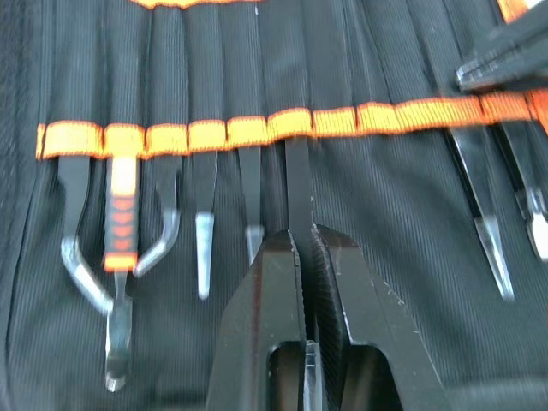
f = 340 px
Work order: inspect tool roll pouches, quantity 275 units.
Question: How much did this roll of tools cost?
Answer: Can't tell from the photo.

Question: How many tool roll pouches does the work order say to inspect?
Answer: The work order says to inspect 275 units.

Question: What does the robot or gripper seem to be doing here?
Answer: Taking a tool from, or putting it into, a fabric pouch.

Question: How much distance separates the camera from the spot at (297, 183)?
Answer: approximately 4.2in

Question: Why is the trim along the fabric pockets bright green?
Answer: It isn't green; it's orange.

